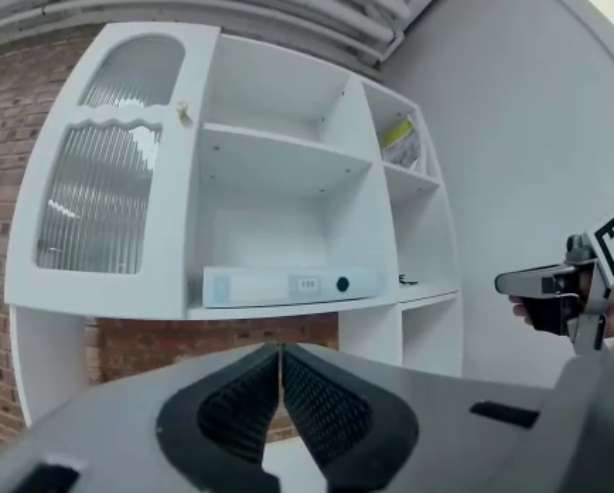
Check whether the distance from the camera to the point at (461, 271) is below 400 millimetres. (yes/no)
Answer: no
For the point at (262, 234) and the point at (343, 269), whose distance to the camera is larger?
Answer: the point at (262, 234)
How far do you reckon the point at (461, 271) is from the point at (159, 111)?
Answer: 1108 millimetres
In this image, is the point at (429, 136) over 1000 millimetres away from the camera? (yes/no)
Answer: no
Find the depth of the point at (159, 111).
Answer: 263 millimetres
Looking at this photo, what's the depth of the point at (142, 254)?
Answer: 237 millimetres
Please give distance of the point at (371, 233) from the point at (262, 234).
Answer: 281 millimetres
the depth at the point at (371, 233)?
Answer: 490 millimetres
